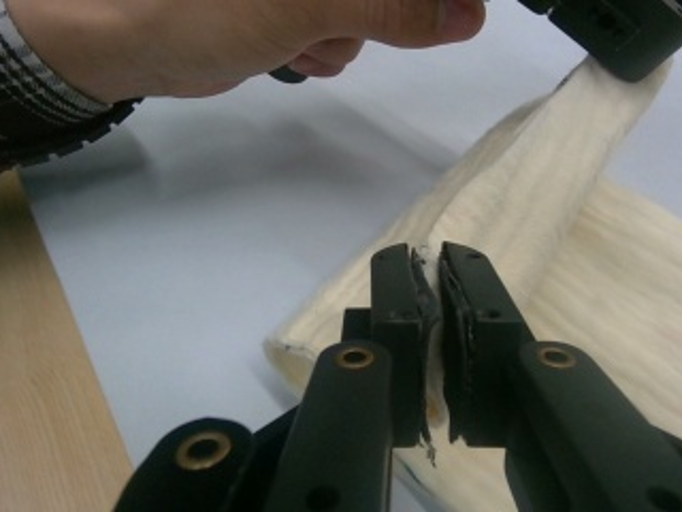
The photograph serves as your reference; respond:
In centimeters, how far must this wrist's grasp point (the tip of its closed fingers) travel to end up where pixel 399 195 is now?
11.0

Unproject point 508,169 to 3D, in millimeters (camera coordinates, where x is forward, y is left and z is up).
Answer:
(117, -44, 23)

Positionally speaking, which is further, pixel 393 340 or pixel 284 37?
pixel 284 37

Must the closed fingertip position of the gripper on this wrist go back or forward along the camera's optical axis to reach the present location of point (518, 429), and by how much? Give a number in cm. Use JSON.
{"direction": "back", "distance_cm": 4.4}

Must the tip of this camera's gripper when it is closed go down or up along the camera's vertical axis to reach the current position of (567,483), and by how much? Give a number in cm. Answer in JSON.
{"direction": "down", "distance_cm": 1.9}

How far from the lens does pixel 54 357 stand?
0.638 ft

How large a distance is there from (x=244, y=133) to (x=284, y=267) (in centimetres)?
9.8

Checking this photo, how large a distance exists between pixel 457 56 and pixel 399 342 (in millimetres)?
253

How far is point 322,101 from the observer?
268 millimetres

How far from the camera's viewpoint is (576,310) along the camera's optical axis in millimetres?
165

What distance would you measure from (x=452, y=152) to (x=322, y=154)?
0.066m

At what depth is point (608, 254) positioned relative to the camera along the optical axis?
0.580ft

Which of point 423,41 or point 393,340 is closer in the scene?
point 393,340

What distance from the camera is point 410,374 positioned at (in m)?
0.075

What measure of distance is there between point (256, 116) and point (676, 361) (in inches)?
9.11

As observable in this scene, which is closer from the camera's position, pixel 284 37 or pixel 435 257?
pixel 435 257

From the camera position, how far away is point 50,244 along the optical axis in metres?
0.230

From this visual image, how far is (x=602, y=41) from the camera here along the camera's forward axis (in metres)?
0.133

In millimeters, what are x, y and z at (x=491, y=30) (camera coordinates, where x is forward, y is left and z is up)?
(291, -98, 146)

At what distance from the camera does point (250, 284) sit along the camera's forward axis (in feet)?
0.646

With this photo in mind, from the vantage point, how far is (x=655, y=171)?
0.658 feet

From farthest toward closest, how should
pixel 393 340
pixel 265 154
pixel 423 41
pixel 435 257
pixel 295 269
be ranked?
pixel 265 154 → pixel 295 269 → pixel 423 41 → pixel 435 257 → pixel 393 340

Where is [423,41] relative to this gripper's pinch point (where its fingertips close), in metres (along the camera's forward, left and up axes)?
(0.033, -0.006, 0.074)

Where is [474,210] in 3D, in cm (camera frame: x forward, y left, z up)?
(11.2, -3.3, 1.1)

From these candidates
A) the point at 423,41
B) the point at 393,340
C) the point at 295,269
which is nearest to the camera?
the point at 393,340

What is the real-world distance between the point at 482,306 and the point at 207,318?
0.457 ft

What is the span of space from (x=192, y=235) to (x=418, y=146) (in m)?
0.118
